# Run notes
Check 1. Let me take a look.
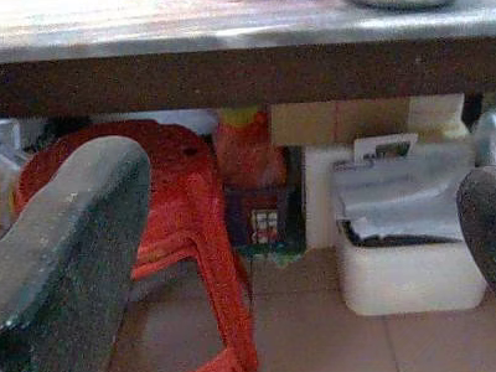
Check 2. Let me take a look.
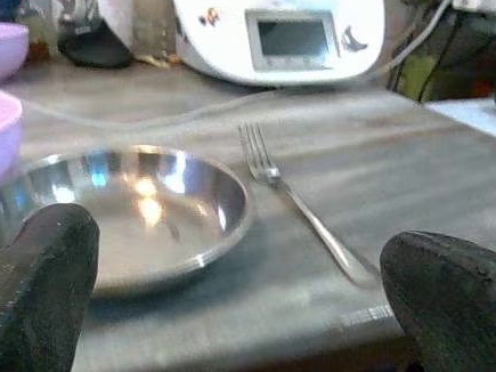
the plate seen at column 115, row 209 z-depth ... 296 millimeters.
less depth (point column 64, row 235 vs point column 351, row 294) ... Point column 64, row 235.
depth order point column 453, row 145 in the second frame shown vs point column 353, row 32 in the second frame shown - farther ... Point column 353, row 32 in the second frame shown.
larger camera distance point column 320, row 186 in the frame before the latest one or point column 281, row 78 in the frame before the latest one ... Point column 320, row 186 in the frame before the latest one.
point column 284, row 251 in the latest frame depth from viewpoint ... 277 millimeters.
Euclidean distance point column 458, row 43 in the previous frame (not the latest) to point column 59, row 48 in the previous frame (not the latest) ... 399 millimeters.
